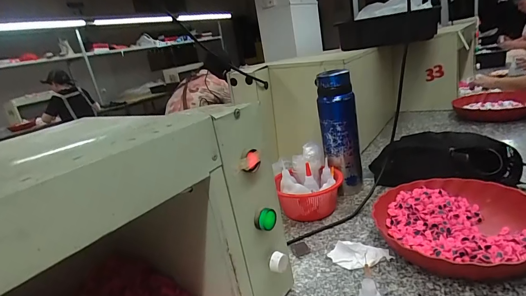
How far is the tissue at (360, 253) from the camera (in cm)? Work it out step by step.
Edge pixels: (331, 250), (394, 258)
True size ~ 10.1 cm
Size in the image = sqrt((394 - 331)**2 + (258 - 250)**2) = 64 px
Focal length ~ 320 px
Distance = focal length * true size / size in the image = 320 * 10.1 / 64 = 50.5 cm
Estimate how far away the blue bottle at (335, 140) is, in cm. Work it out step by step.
Edge pixels: (332, 70), (346, 195)
True size ~ 28.0 cm
Size in the image = sqrt((346 - 332)**2 + (195 - 70)**2) = 126 px
Distance = focal length * true size / size in the image = 320 * 28.0 / 126 = 71.1 cm
